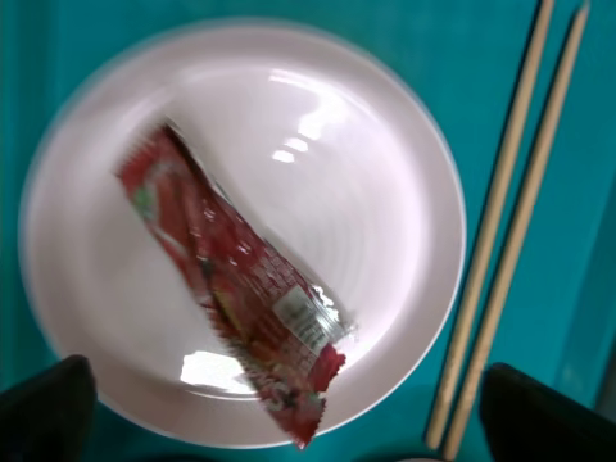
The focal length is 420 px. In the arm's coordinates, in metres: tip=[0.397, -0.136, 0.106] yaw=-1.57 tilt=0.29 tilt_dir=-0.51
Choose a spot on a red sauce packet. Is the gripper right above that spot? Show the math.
Red sauce packet: pixel (271, 312)
Spot straight below the gripper: (255, 265)
Error right in the picture ≈ 0.007 m
Error up in the picture ≈ -0.021 m
Picture right, in the arm's axes = (cos(yaw), sin(yaw)) = (cos(-1.57), sin(-1.57)) = (0.001, -1.000)
Picture up, in the arm's axes = (-sin(yaw), cos(yaw)) = (1.000, 0.001)
Move = error right × picture right + error up × picture up = 0.007 × (0.001, -1.000) + (-0.021) × (1.000, 0.001) = (-0.021, -0.007) m
Target = tip + move = (0.397, -0.136) + (-0.021, -0.007) = (0.376, -0.143) m
Distance to move = √((-0.021)² + (-0.007)²) = 0.022 m
Lined up (within 0.02 m)? 0.022 ≥ 0.02, so no
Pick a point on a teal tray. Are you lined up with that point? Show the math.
Teal tray: pixel (451, 44)
Spot straight below the gripper: (255, 265)
Error right in the picture ≈ 0.092 m
Error up in the picture ≈ 0.100 m
Picture right, in the arm's axes = (cos(yaw), sin(yaw)) = (cos(-1.57), sin(-1.57)) = (0.001, -1.000)
Picture up, in the arm's axes = (-sin(yaw), cos(yaw)) = (1.000, 0.001)
Move = error right × picture right + error up × picture up = 0.092 × (0.001, -1.000) + 0.100 × (1.000, 0.001) = (0.100, -0.092) m
Target = tip + move = (0.397, -0.136) + (0.100, -0.092) = (0.497, -0.228) m
Distance to move = √(0.100² + (-0.092)²) = 0.136 m
Lined up (within 0.02 m)? 0.136 ≥ 0.02, so no
